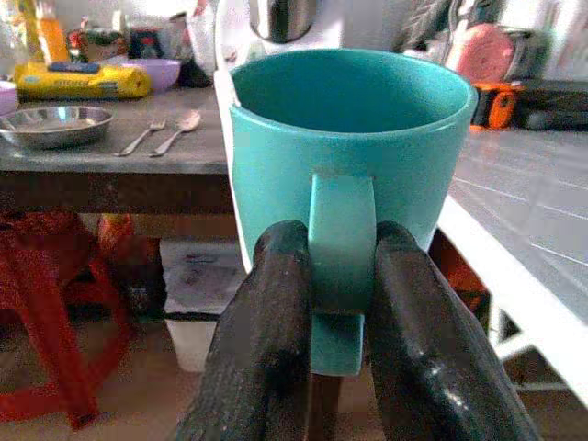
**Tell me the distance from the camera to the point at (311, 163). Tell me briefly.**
Maybe 9.2 cm.

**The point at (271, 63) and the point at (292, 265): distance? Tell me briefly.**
Approximately 10.3 cm.

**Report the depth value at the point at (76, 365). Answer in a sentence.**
It's 82.6 cm away.

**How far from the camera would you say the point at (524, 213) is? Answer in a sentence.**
I'd estimate 38.4 cm.

